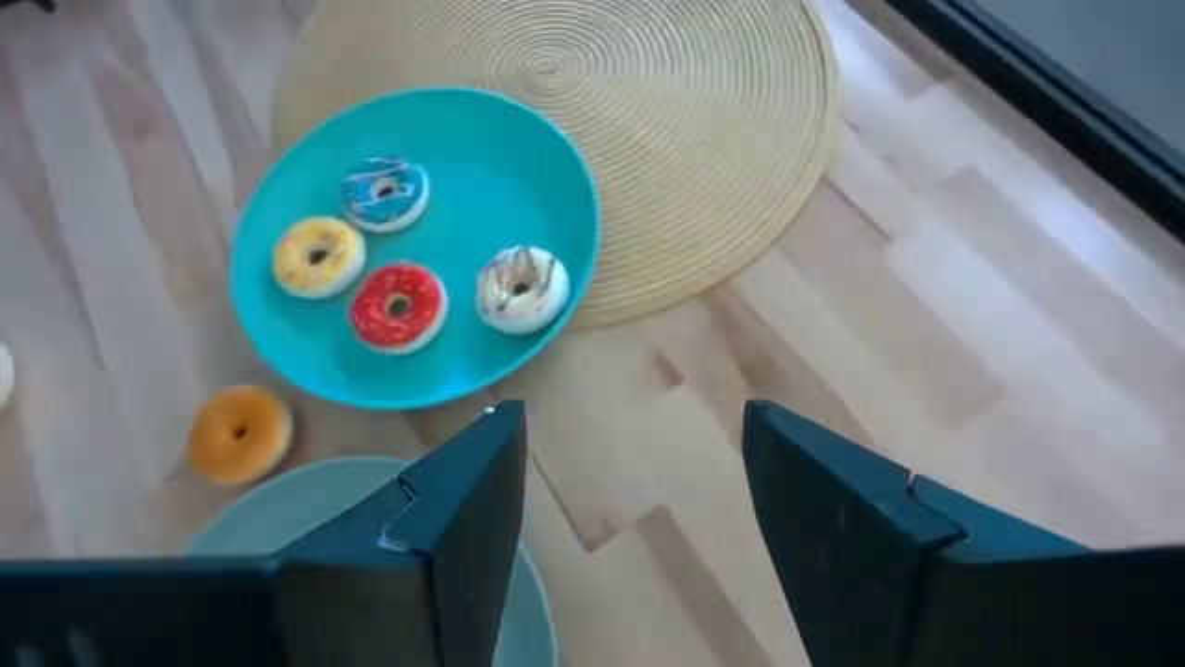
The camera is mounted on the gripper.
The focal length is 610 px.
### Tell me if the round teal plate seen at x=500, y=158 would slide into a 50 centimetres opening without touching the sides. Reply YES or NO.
YES

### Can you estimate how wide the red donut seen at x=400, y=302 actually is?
The red donut seen at x=400, y=302: about 4.8 centimetres.

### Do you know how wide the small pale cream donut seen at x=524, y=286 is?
4.8 centimetres

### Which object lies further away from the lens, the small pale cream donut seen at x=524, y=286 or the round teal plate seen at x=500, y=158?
The round teal plate is farther.

